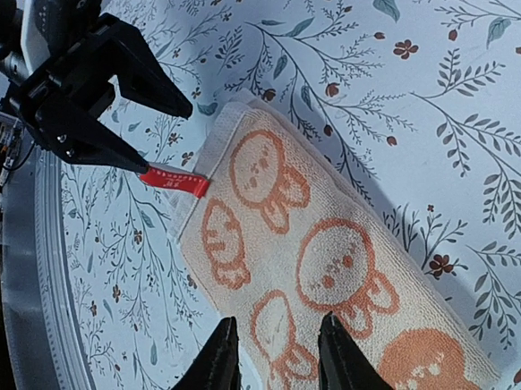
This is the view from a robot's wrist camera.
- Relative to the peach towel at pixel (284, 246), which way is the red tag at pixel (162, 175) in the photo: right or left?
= left
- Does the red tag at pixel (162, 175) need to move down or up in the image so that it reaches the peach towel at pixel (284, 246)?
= down
